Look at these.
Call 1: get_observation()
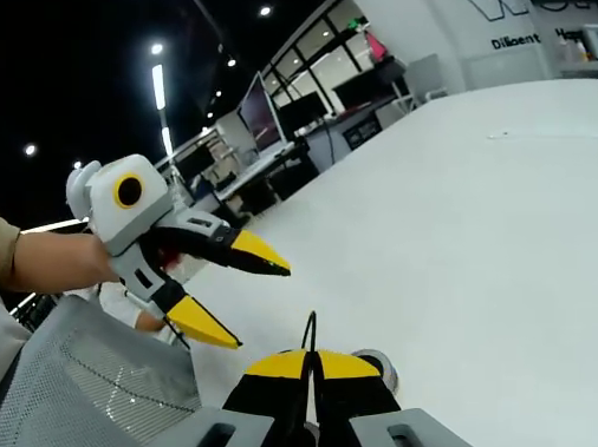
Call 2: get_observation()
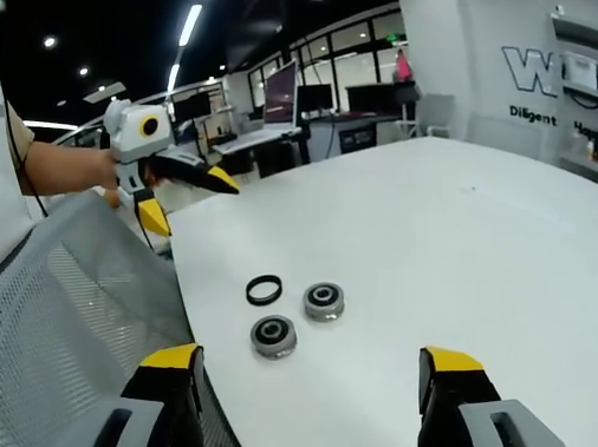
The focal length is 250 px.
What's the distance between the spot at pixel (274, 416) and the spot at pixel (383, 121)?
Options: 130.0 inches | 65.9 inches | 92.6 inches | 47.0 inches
92.6 inches
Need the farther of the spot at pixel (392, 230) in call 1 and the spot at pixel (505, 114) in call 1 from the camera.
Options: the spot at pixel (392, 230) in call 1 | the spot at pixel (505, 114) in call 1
the spot at pixel (505, 114) in call 1
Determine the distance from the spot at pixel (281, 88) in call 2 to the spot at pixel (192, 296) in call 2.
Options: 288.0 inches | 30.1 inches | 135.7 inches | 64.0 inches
30.1 inches
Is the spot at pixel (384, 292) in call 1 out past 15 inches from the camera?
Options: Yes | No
No
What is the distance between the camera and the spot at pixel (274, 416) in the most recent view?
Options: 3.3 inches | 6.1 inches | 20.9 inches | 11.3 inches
6.1 inches
